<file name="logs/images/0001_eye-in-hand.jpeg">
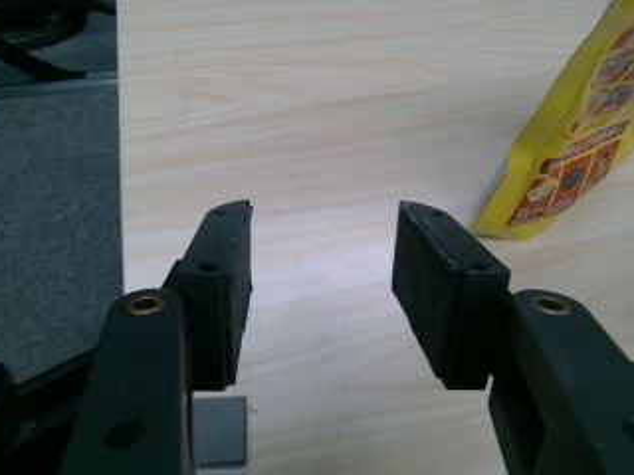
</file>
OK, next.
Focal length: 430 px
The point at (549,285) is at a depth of 18 centimetres.
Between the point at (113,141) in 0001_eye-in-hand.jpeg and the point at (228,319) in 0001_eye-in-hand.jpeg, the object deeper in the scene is the point at (113,141) in 0001_eye-in-hand.jpeg.
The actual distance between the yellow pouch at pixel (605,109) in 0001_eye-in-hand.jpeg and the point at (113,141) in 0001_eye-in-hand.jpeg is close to 119 centimetres.
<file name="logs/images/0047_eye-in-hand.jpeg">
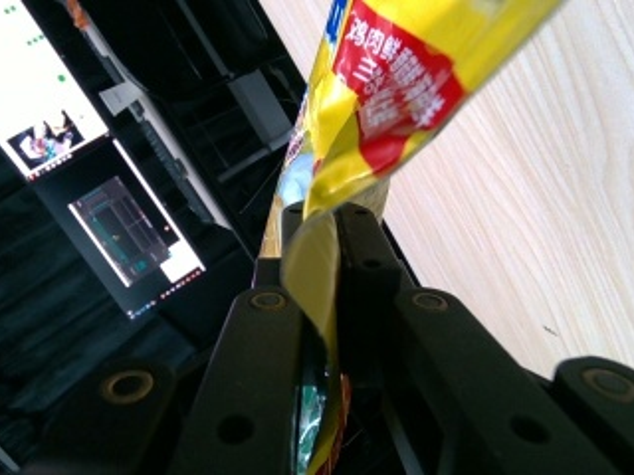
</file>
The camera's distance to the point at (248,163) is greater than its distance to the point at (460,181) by 141 centimetres.
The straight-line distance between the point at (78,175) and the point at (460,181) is 161 centimetres.
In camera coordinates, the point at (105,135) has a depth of 161 centimetres.
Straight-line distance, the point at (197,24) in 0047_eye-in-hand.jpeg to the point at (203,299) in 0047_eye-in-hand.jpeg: 107 centimetres.
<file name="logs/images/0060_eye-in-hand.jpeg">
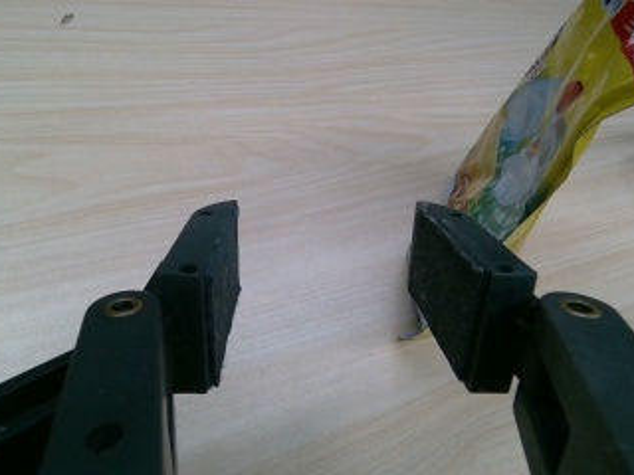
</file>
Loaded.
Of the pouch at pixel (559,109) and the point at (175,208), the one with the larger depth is the point at (175,208).
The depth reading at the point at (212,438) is 13 centimetres.
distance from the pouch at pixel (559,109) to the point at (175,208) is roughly 16 centimetres
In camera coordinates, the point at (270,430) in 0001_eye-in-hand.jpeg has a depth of 14 centimetres.
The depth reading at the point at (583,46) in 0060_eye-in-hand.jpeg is 16 centimetres.
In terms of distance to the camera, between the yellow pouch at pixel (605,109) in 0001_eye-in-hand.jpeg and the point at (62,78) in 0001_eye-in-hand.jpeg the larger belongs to the point at (62,78) in 0001_eye-in-hand.jpeg.
